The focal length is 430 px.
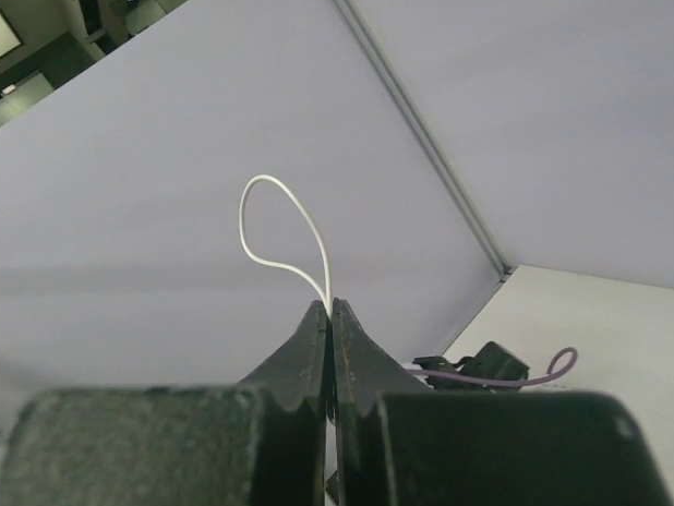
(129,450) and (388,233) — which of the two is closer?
(129,450)

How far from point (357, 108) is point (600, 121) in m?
0.468

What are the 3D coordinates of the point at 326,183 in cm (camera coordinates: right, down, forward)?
(-2.2, -15.1, 92.6)

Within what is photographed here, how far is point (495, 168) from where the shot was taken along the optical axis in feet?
3.084

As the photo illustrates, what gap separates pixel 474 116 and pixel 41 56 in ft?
16.381

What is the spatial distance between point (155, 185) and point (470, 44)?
0.628m

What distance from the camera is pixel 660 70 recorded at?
1.886 feet

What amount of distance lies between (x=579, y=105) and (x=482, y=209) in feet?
1.342

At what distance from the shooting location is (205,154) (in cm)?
81.6

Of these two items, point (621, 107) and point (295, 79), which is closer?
point (621, 107)

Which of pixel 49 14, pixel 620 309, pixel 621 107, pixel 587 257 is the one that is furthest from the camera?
pixel 49 14

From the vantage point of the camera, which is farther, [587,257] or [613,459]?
[587,257]

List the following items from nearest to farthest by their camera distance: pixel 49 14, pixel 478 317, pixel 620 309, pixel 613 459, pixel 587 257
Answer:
pixel 613 459 → pixel 620 309 → pixel 587 257 → pixel 478 317 → pixel 49 14

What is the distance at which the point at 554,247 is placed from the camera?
97.7cm

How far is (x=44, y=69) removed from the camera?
14.004 ft

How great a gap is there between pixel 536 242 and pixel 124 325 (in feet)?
3.004

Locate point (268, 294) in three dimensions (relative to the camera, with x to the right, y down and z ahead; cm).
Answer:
(-14.6, 8.9, 91.4)

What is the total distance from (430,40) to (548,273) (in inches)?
23.92

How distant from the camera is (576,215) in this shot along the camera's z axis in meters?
0.862

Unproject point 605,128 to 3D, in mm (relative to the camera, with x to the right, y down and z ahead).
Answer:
(436, -202, 687)

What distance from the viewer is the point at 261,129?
0.855 m

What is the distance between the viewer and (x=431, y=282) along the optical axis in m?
1.106

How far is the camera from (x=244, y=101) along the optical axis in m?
0.833
